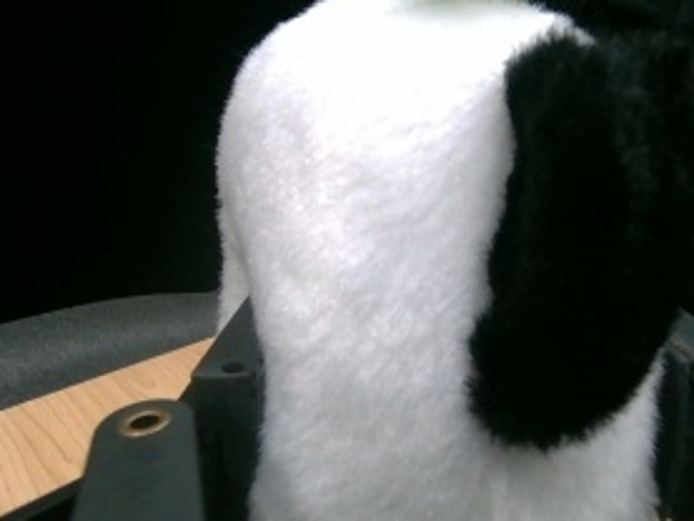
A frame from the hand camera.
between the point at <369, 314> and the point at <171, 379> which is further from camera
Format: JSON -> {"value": "point at <171, 379>"}
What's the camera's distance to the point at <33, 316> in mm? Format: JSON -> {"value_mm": 1499}
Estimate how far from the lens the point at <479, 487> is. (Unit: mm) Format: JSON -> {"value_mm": 63}
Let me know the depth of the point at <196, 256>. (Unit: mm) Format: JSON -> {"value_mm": 1627}
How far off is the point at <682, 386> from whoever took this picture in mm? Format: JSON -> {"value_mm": 69}
